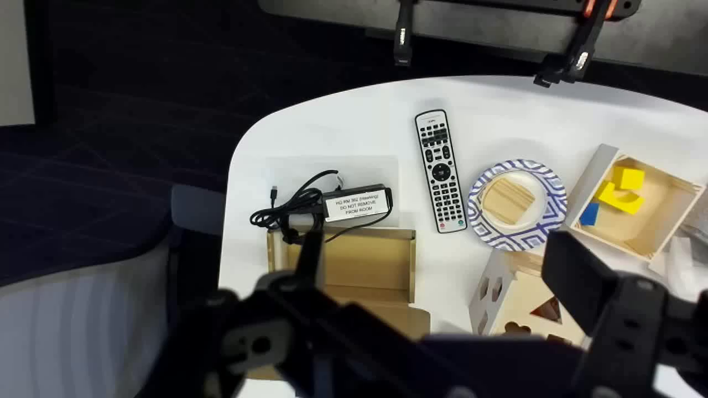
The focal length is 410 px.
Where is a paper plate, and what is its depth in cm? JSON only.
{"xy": [517, 236], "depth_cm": 67.8}
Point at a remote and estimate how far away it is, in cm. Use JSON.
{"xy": [431, 120], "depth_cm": 65.1}
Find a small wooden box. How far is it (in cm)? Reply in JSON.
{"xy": [638, 232], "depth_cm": 65.9}
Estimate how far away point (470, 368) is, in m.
0.08
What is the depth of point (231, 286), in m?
0.80
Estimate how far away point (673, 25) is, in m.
0.54
